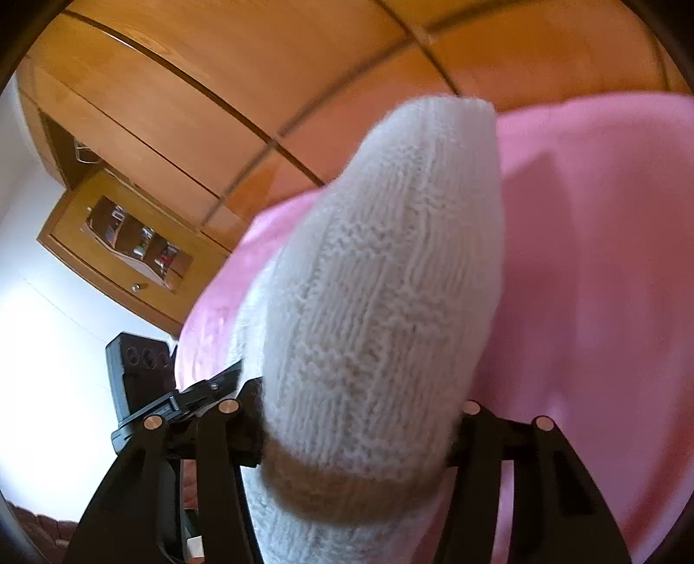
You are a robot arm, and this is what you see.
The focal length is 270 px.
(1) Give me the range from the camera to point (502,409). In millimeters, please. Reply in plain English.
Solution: The z-distance from the camera to point (502,409) is 108 millimeters.
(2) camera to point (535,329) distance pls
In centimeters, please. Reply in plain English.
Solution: In this image, the depth of point (535,329) is roughly 11.8 centimeters.
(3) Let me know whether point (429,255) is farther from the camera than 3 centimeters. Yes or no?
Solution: Yes.
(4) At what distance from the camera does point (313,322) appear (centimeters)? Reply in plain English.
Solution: The estimated depth of point (313,322) from the camera is 7.6 centimeters.
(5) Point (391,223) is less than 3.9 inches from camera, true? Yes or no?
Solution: Yes.
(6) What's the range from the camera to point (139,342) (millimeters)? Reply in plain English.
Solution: Point (139,342) has a depth from the camera of 202 millimeters.
